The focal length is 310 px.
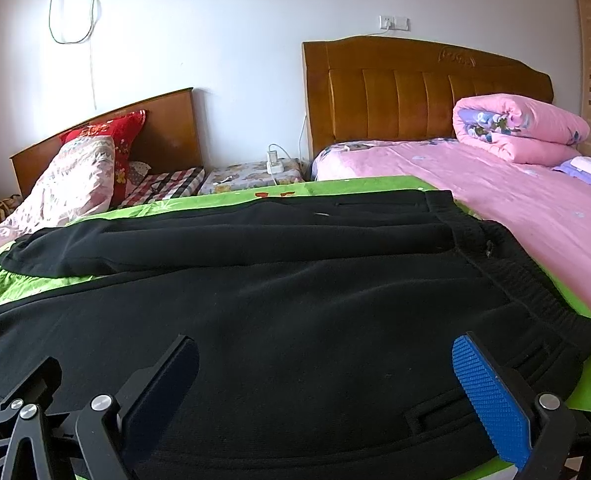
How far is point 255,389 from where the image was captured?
0.651ft

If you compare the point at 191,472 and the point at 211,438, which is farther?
the point at 211,438

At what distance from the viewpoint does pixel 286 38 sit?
1438 millimetres

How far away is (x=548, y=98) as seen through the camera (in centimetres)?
147.0

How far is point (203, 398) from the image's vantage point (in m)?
0.194

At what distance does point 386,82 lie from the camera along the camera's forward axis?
4.722ft

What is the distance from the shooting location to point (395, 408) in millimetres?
168

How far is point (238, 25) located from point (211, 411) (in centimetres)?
179.1

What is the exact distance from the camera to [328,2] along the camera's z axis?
4.415ft

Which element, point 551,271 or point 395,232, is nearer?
point 395,232

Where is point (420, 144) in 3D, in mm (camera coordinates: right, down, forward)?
(618, -491, 1405)

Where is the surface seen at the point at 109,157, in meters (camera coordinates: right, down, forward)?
(-0.895, -0.397, 1.240)

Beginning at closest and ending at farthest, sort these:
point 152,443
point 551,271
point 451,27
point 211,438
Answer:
point 152,443 → point 211,438 → point 551,271 → point 451,27

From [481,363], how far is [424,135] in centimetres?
170.5

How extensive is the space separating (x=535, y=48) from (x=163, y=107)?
2.576 meters

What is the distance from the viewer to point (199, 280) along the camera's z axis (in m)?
0.327

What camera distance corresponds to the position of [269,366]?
0.217m

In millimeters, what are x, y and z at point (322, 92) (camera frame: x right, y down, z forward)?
(125, -776, 1479)

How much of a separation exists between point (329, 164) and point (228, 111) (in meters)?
0.746

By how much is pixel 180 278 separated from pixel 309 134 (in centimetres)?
143.4

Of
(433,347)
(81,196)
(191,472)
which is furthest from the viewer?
(81,196)

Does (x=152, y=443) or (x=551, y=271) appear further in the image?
(x=551, y=271)

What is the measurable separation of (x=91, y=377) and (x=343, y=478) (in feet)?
0.736
